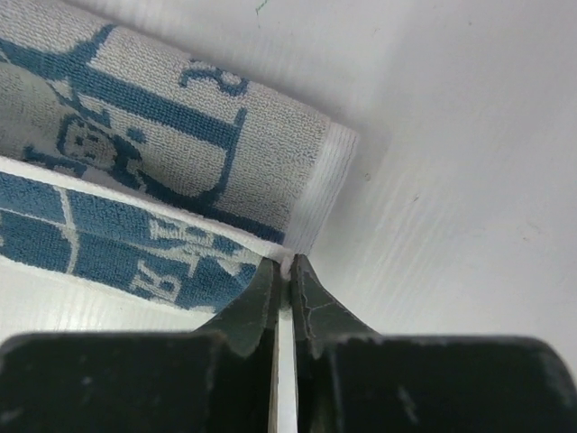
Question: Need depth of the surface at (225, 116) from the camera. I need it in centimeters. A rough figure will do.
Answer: approx. 15cm

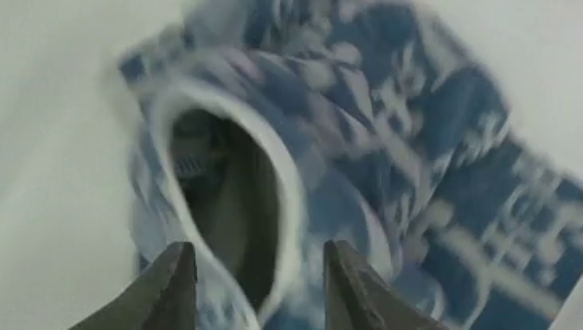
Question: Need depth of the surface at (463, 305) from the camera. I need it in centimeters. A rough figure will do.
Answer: approx. 34cm

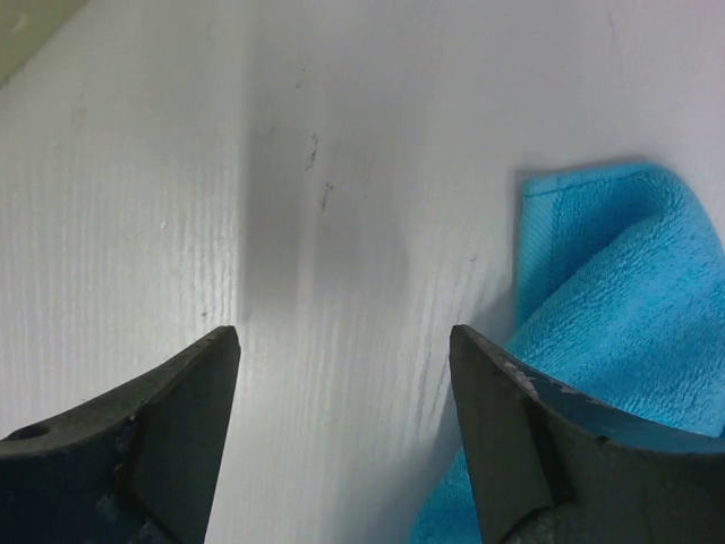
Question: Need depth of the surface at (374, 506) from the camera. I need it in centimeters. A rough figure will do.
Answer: approx. 22cm

